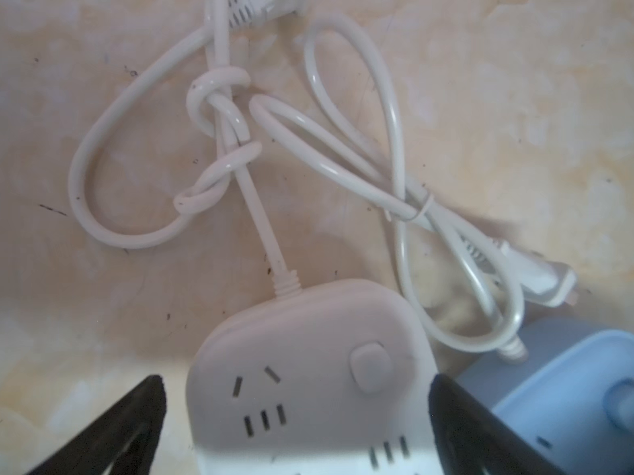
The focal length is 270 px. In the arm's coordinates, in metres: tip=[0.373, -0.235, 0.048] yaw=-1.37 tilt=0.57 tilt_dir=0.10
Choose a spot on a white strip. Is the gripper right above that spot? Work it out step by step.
White strip: at (305, 333)
Going straight down, the gripper lands at: (292, 382)
Error right in the image: about 0.006 m
Error up in the image: about 0.017 m
Image right, in the arm's axes = (cos(yaw), sin(yaw)) = (cos(-1.37), sin(-1.37)) = (0.199, -0.980)
Image up, in the arm's axes = (-sin(yaw), cos(yaw)) = (0.980, 0.199)
Move = error right * image right + error up * image up = 0.006 * (0.199, -0.980) + 0.017 * (0.980, 0.199) = (0.018, -0.002) m
Target = tip + move = (0.373, -0.235) + (0.018, -0.002) = (0.391, -0.237) m
Distance to move = sqrt(0.018^2 + (-0.002)^2) = 0.018 m
Lined up (within 0.02 m)? 0.018 < 0.02, so yes
